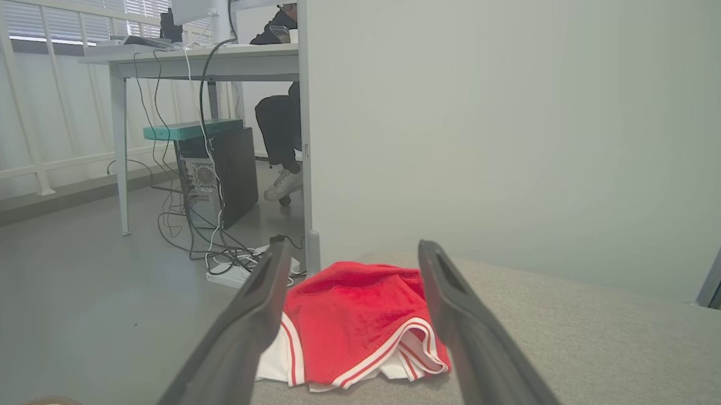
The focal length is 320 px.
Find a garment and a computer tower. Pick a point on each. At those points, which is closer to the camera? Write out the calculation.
Garment: at (355, 332), depth ≈ 33.8 cm
Computer tower: at (230, 143), depth ≈ 165.0 cm
Comparison: 33.8 < 165.0
Closer: garment
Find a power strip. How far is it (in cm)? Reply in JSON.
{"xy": [233, 278], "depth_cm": 117.3}
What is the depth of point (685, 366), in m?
0.32
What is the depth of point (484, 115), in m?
0.72
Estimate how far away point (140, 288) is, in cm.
115.0
